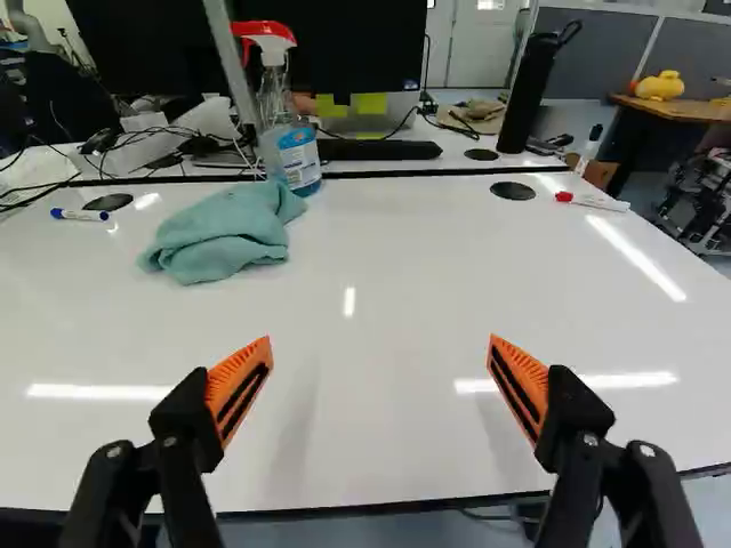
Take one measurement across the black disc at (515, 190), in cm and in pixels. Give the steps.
True span ≈ 8.8 cm
Edges: (490, 188), (534, 193)
Span in pixels = √((534 − 490)² + (193 − 188)²) = 44 px
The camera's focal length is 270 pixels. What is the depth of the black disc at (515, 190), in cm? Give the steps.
Distance = focal length × true span ÷ span in pixels = 270 × 8.8 ÷ 44 = 54.0 cm
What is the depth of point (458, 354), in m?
0.273
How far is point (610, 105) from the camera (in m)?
1.973
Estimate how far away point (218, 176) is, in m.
0.631
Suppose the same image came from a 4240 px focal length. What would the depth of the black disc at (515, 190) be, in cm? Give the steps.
Distance = focal length × true span ÷ span in pixels = 4240 × 8.8 ÷ 44 = 848.0 cm
